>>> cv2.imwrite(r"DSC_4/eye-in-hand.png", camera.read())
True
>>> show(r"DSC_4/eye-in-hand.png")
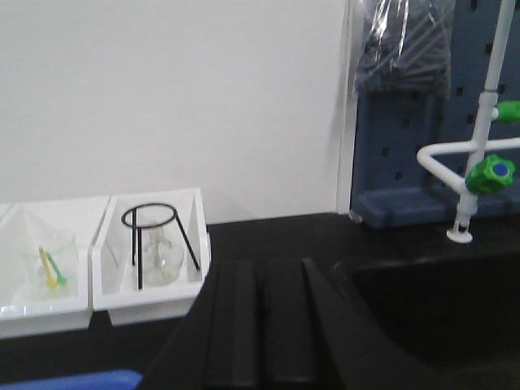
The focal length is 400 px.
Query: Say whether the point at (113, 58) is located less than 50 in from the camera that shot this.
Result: yes
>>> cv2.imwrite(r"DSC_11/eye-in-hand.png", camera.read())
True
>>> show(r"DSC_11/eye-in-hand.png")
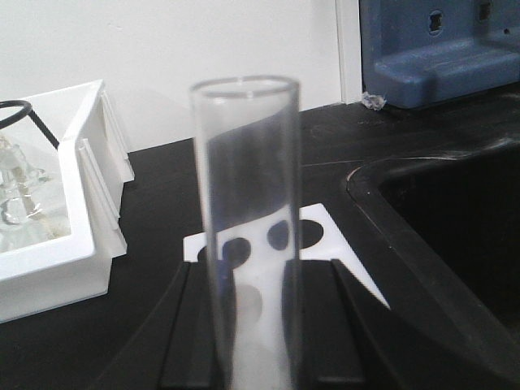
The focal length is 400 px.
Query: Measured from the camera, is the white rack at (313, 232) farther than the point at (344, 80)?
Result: no
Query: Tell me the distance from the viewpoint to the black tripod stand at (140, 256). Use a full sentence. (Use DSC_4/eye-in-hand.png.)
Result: From the lens, the black tripod stand at (140, 256) is about 23.0 in away.
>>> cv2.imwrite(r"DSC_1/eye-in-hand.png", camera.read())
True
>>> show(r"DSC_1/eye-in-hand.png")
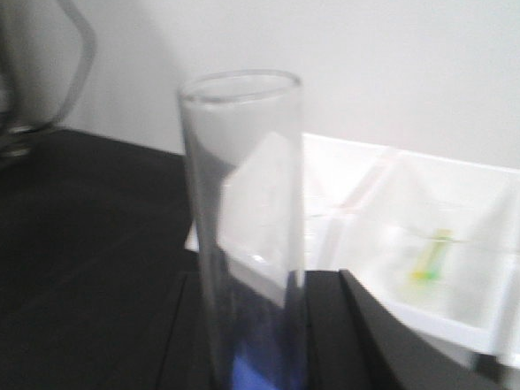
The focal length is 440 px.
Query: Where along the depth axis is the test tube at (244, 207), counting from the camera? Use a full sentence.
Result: As far as I can tell, the test tube at (244, 207) is 3.4 in from the camera.
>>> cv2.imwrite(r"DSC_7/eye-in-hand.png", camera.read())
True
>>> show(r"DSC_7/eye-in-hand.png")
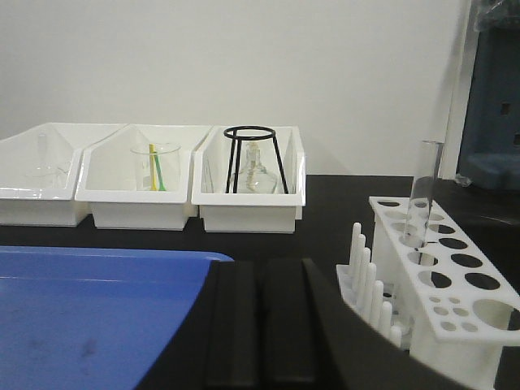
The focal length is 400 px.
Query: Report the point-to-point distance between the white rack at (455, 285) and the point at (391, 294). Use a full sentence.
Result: Going straight from the white rack at (455, 285) to the point at (391, 294) covers 5.8 in.
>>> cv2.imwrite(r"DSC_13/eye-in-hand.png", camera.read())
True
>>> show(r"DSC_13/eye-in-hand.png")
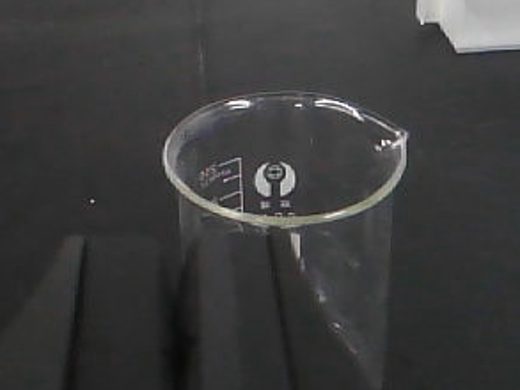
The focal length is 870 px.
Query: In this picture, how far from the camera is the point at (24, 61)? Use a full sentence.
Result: The picture puts the point at (24, 61) at a depth of 22.3 in.
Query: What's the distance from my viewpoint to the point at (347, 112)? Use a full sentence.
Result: Relative to the camera, the point at (347, 112) sits at a depth of 12.0 in.
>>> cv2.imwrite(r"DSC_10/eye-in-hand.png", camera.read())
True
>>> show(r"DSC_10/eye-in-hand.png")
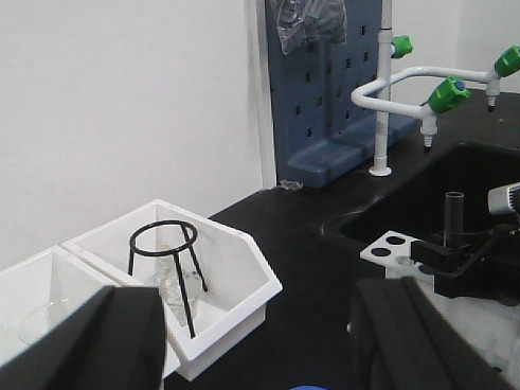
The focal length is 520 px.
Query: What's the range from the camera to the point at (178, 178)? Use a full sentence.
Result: The picture puts the point at (178, 178) at a depth of 34.3 in.
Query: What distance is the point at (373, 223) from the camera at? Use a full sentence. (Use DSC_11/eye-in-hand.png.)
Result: The distance from the camera to the point at (373, 223) is 12.9 in.
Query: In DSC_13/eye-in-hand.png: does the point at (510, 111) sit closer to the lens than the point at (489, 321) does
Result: no
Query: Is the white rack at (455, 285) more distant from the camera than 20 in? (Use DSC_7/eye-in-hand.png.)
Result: no
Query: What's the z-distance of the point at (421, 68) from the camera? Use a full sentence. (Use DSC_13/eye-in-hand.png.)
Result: The point at (421, 68) has a depth from the camera of 21.4 in.
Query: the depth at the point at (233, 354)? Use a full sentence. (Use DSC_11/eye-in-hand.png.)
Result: From the lens, the point at (233, 354) is about 3.4 in away.
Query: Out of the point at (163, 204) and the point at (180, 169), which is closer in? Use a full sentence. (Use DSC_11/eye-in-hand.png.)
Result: Between the point at (163, 204) and the point at (180, 169), the one more in the foreground is the point at (163, 204).
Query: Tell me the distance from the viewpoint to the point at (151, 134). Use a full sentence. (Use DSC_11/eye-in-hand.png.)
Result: The point at (151, 134) appears at a camera distance of 21.1 in.
